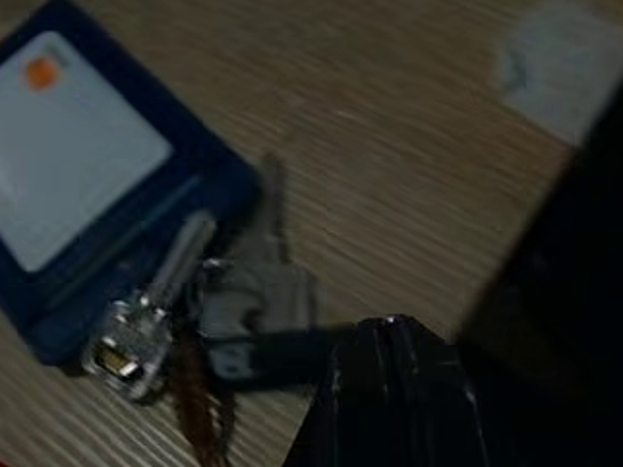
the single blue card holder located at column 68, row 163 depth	0.210 m
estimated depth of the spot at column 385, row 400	0.079 m
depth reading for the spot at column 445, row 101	0.199 m
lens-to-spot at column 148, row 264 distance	0.190 m
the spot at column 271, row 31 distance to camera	0.220 m
